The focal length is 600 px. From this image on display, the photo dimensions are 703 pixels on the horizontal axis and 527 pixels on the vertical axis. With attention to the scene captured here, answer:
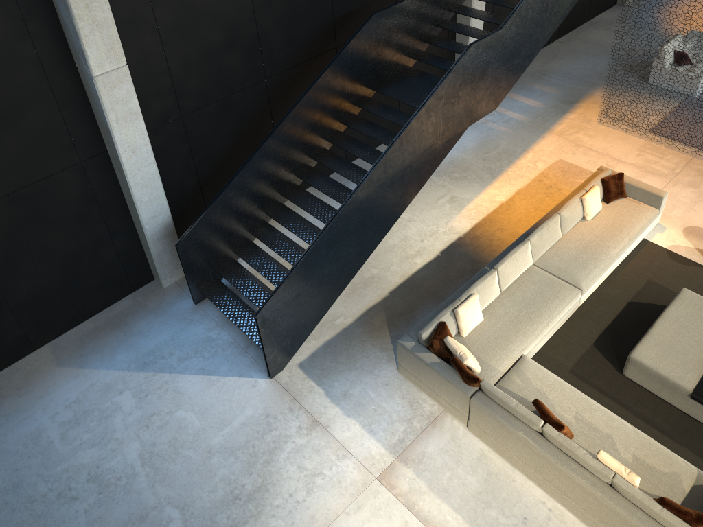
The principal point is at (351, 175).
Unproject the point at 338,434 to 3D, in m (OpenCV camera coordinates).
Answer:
(-0.14, 2.86, 6.64)

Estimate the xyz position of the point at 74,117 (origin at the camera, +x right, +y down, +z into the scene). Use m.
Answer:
(-3.24, -0.68, 7.04)

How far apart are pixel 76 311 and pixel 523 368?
19.0ft

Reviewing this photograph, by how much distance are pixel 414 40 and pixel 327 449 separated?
19.6ft

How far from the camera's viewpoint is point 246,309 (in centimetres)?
801

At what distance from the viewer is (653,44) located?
1400cm

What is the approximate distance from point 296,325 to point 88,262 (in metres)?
2.97

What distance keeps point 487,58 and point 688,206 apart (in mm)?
4229

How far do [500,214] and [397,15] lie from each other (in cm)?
346

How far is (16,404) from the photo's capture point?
7.25 metres

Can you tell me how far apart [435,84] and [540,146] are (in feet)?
9.78

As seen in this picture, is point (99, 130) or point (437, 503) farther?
point (99, 130)

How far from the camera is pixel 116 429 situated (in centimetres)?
689

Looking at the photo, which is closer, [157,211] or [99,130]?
[99,130]

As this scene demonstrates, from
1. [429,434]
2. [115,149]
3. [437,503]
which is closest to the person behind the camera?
[437,503]

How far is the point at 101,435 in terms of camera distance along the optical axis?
6835 mm

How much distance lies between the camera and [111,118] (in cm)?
693

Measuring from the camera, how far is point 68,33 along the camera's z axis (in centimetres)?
649

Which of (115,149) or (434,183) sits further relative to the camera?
(434,183)

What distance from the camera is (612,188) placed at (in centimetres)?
886

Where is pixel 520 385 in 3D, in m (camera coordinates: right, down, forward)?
(1.83, 2.28, 6.53)

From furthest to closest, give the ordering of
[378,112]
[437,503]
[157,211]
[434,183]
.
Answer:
1. [434,183]
2. [378,112]
3. [157,211]
4. [437,503]

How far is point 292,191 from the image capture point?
8.74 m
